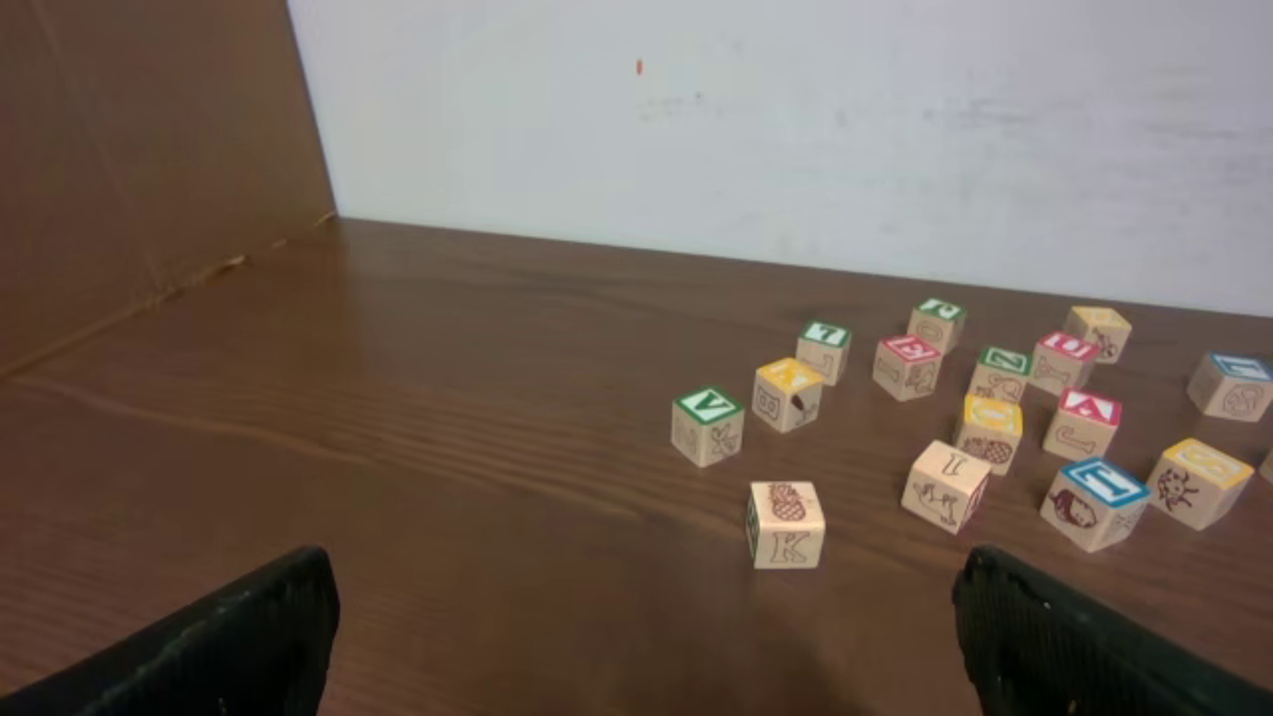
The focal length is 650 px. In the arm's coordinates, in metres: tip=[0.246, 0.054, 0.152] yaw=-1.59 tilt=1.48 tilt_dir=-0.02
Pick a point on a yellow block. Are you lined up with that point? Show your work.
Yellow block: at (987, 414)
Where the gripper would land if it went straight down: below the image
Offset right in the image: about 0.197 m
Offset up in the image: about 0.229 m
Image right, in the arm's axes = (cos(yaw), sin(yaw)) = (cos(-1.59), sin(-1.59)) = (-0.019, -1.000)
Image up, in the arm's axes = (-sin(yaw), cos(yaw)) = (1.000, -0.019)
Move = offset right * image right + offset up * image up = 0.197 * (-0.019, -1.000) + 0.229 * (1.000, -0.019) = (0.225, -0.201) m
New position = tip + move = (0.246, 0.054) + (0.225, -0.201) = (0.471, -0.147) m
Length of the move = sqrt(0.225^2 + (-0.201)^2) = 0.302 m
Lined up (within 0.02 m)? 0.302 >= 0.02, so no
